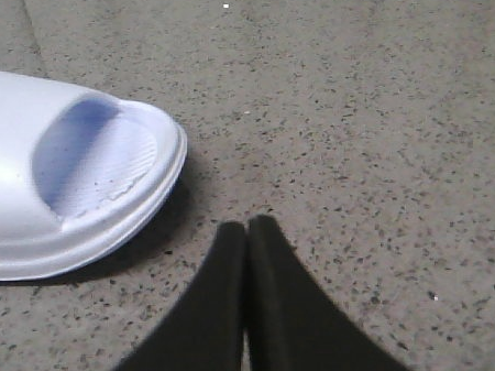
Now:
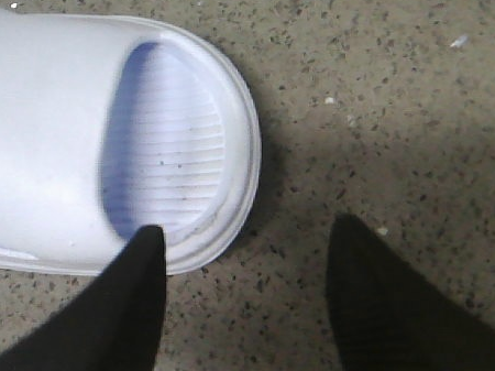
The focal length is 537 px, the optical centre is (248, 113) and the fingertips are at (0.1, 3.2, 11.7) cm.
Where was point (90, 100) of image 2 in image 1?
[39, 116]
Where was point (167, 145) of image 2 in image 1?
[105, 173]
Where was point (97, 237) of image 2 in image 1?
[20, 188]
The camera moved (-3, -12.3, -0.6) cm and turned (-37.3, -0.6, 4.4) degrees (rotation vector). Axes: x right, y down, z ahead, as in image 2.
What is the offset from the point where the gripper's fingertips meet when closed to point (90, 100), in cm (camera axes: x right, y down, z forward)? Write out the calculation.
Match in image 1: (39, 116)
Lens distortion: small
Corrected for the turn = (39, 116) rotated by (37.3, 0.6, -4.4) degrees = (-18, -267)
Shift in y = -267 - 100 = -367 px
Pixels from centre = -267 - 113 = -380 px
Depth = (focal length · move down - pixels from centre · move ahead) / shift = (537 · (-12.3) - (-380) · (-0.6)) / (-367) = (-6605.1 - 228) / (-367) = -6833.1 / (-367) = 18.6 cm
Right of the camera = (x - centre x) · depth / focal length = (90 - 248) · 18.6 / 537 = -5.5 cm
Down from the camera = (y - centre y) · depth / focal length = (100 - 113) · 18.6 / 537 = -0.5 cm
From the fingertips = (right, down, depth) - fingertips = (-5.5, -0.5, 18.6) - (0.1, 3.2, 11.7) = (-5.6, -3.7, 6.9) cm
Between the fingers? no
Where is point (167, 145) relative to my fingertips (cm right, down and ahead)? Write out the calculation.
Match in image 1: (105, 173)
Lens distortion: small
Corrected for the turn = (105, 173) rotated by (37.3, 0.6, -4.4) degrees = (81, -194)
Shift in y = -194 - 145 = -339 px
Pixels from centre = -194 - 113 = -307 px
Depth = (focal length · move down - pixels from centre · move ahead) / shift = (537 · (-12.3) - (-307) · (-0.6)) / (-339) = (-6605.1 - 184.2) / (-339) = -6789.3 / (-339) = 20.0 cm
Right of the camera = (x - centre x) · depth / focal length = (167 - 248) · 20.0 / 537 = -3.0 cm
Down from the camera = (y - centre y) · depth / focal length = (145 - 113) · 20.0 / 537 = 1.2 cm
From the fingertips = (right, down, depth) - fingertips = (-3.0, 1.2, 20.0) - (0.1, 3.2, 11.7) = (-3.1, -2.0, 8.3) cm
Between the fingers? no
